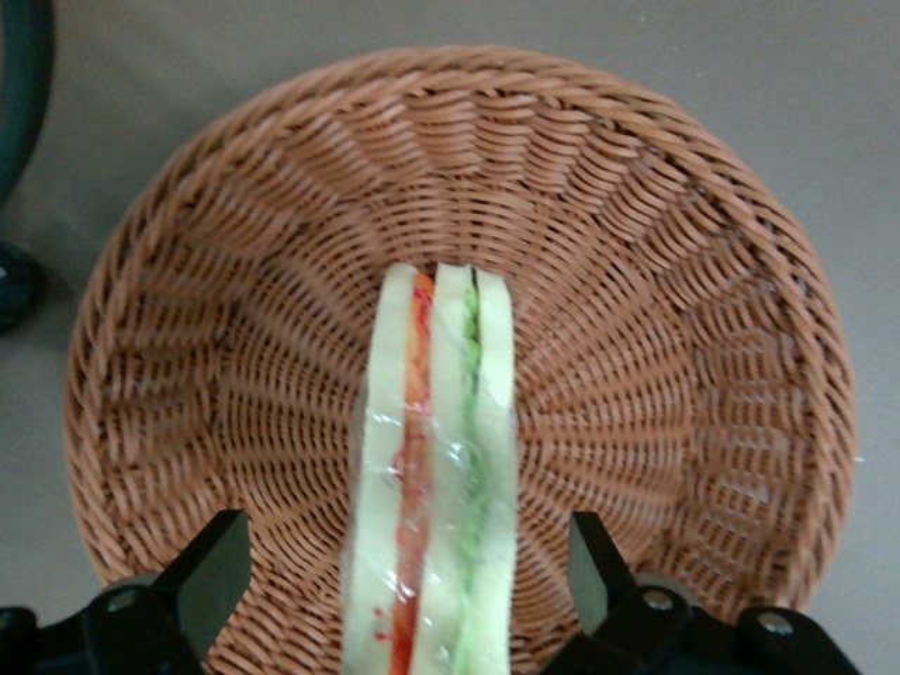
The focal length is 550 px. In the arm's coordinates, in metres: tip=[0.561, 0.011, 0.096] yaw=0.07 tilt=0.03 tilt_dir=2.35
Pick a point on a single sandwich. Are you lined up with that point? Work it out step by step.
Single sandwich: pixel (438, 466)
Spot straight below the gripper: (413, 519)
Offset right in the image ≈ 0.007 m
Offset up in the image ≈ 0.014 m
Image right, in the arm's axes = (cos(yaw), sin(yaw)) = (cos(0.07), sin(0.07)) = (0.998, 0.070)
Image up, in the arm's axes = (-sin(yaw), cos(yaw)) = (-0.070, 0.998)
Move = offset right × image right + offset up × image up = 0.007 × (0.998, 0.070) + 0.014 × (-0.070, 0.998) = (0.006, 0.014) m
New position = tip + move = (0.561, 0.011) + (0.006, 0.014) = (0.567, 0.025) m
Length of the move = √(0.006² + 0.014²) = 0.015 m
Lined up (within 0.02 m)? 0.015 < 0.02, so yes
